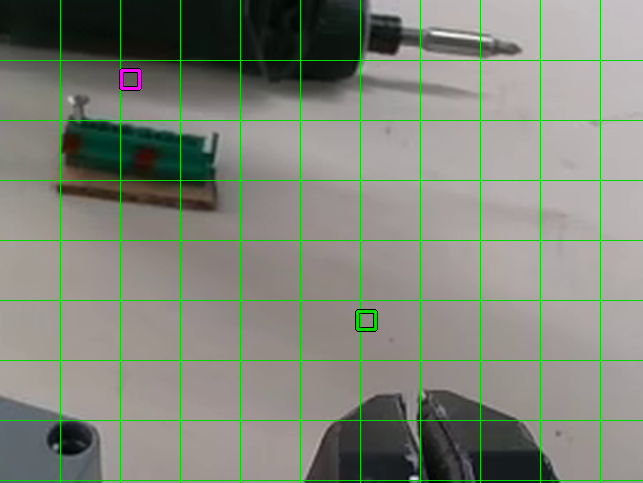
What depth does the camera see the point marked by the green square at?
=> ~27.8 centimetres.
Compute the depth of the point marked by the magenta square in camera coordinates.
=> ~35.5 centimetres.
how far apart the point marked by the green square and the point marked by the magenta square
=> ~13.9 centimetres.
